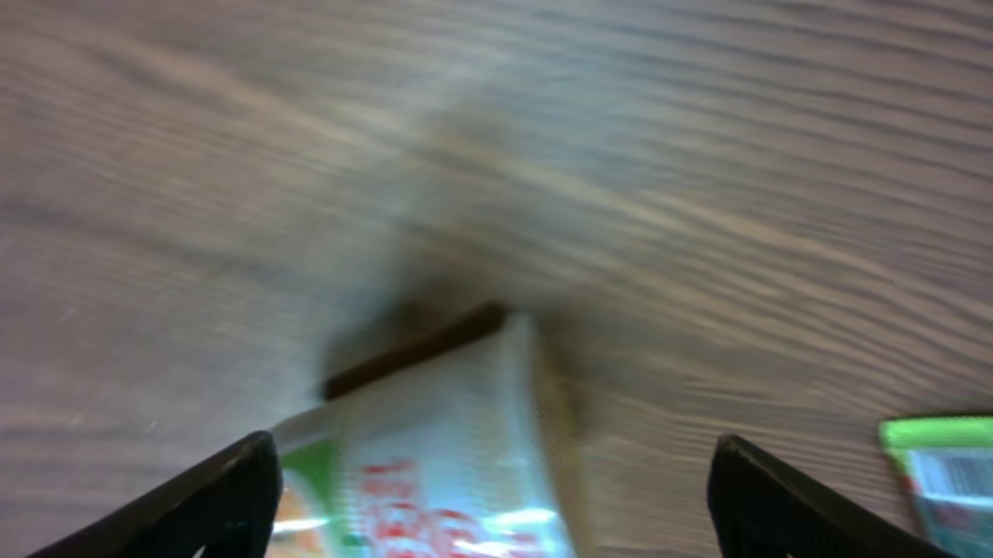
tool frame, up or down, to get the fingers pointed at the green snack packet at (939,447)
down
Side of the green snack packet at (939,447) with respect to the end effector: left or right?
right
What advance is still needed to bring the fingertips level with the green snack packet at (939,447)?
4.1 inches
